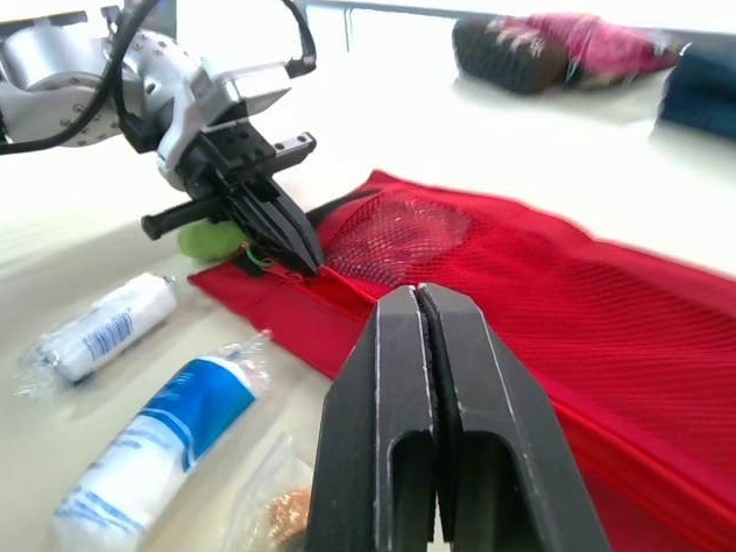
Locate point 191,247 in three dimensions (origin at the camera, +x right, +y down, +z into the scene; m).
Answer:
(-0.115, -0.019, 0.295)

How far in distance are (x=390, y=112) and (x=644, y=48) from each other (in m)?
0.28

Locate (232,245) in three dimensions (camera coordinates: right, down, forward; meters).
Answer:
(-0.088, -0.020, 0.294)

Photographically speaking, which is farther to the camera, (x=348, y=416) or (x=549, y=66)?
(x=549, y=66)

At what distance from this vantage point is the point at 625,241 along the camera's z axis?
27.9 cm

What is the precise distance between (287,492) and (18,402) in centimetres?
15.5

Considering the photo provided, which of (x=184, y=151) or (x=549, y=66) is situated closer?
(x=184, y=151)

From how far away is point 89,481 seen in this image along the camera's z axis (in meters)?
0.16

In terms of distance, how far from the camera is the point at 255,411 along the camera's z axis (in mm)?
210

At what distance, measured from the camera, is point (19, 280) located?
313 mm

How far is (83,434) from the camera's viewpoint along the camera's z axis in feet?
0.68

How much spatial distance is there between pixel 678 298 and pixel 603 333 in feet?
0.13

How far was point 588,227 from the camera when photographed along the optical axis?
0.958 feet

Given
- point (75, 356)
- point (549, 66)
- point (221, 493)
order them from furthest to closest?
point (549, 66) → point (75, 356) → point (221, 493)

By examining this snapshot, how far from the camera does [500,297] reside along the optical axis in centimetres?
23.6

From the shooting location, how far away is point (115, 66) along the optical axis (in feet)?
0.81

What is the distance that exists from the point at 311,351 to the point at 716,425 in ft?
0.57

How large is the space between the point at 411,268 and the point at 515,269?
0.190 ft

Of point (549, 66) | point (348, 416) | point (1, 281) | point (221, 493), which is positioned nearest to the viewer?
point (348, 416)

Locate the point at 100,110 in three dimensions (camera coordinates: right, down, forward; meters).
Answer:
(-0.159, -0.099, 0.266)

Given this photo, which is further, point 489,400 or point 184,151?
point 184,151

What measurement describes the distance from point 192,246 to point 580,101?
17.22 inches

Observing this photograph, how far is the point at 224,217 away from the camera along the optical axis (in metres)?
0.29
